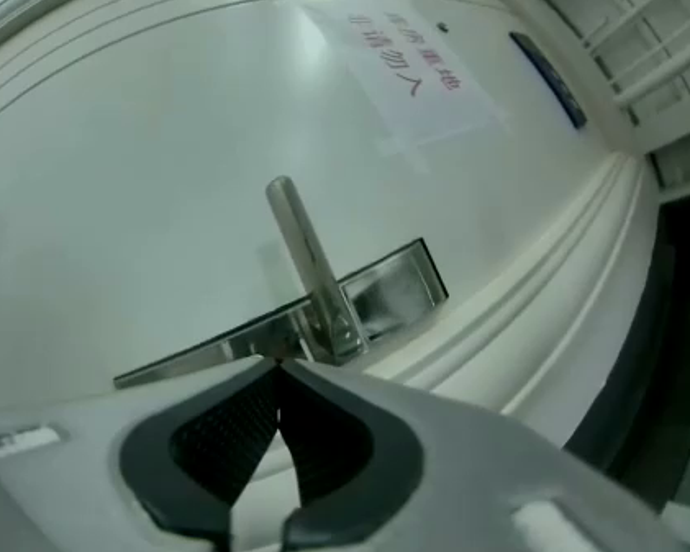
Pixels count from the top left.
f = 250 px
Straight-line distance, the handle at (302, 251) to point (205, 84)? Round it.
23 cm

the depth at the handle at (302, 251)? Round it.
16 cm

How far off is point (125, 138) from whoever took this picture? Round it.
16 cm

Depth estimate for point (438, 135), please. Round it.
28 cm

What's the camera's distance to point (184, 154)? Round it.
19 cm

